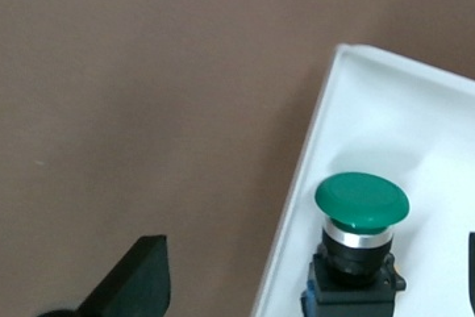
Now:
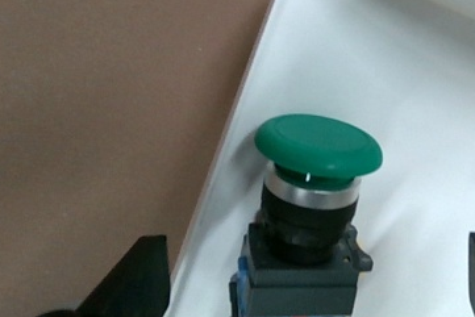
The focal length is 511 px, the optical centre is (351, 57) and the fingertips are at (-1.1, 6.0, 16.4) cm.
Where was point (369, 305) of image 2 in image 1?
[407, 312]
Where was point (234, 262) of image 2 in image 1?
[304, 283]
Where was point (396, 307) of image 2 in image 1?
[429, 313]
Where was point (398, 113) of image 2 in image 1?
[422, 168]
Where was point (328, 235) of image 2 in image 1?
[371, 265]
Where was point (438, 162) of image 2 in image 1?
[457, 202]
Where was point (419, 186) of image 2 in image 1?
[444, 219]
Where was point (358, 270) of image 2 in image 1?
[395, 290]
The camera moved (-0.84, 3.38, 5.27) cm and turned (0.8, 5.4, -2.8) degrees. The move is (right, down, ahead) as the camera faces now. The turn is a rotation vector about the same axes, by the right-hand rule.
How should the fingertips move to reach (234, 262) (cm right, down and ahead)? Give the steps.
Same point in image 1: (304, 283)
Lens distortion: small
With the camera's turn undone = (304, 283) rotated by (-0.8, -5.4, 2.8) degrees = (243, 291)
Parallax in y = 291 - 262 = 29 px
Pixels from centre = 291 - 57 = 234 px
Depth = (focal length · move down - pixels from centre · move ahead) / parallax = (511 · 3.38 - 234 · 5.27) / 29 = (1727.18 - 1233.18) / 29 = 494 / 29 = 17.0 cm
Right of the camera = (x - centre x) · depth / focal length = (234 - 351) · 17.0 / 511 = -3.9 cm
Down from the camera = (y - centre y) · depth / focal length = (262 - 57) · 17.0 / 511 = 6.8 cm
Offset = (right, down, depth) - fingertips = (-3.9, 6.8, 17.0) - (-1.1, 6.0, 16.4) = (-2.8, 0.8, 0.6) cm
Between the fingers? maybe
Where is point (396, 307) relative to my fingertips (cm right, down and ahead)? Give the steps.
Same point in image 1: (429, 313)
Lens distortion: small
With the camera's turn undone = (429, 313) rotated by (-0.8, -5.4, 2.8) degrees = (368, 322)
Parallax in x = 368 - 396 = -28 px
Pixels from centre = 368 - 351 = 17 px
Depth = (focal length · move right - pixels from centre · move ahead) / parallax = (511 · (-0.84) - 17 · 5.27) / (-28) = (-429.24 - 89.59) / (-28) = -518.83 / (-28) = 18.5 cm
Right of the camera = (x - centre x) · depth / focal length = (396 - 351) · 18.5 / 511 = 1.6 cm
Down from the camera = (y - centre y) · depth / focal length = (307 - 57) · 18.5 / 511 = 9.1 cm
Offset = (right, down, depth) - fingertips = (1.6, 9.1, 18.5) - (-1.1, 6.0, 16.4) = (2.7, 3.1, 2.1) cm
Between the fingers? no
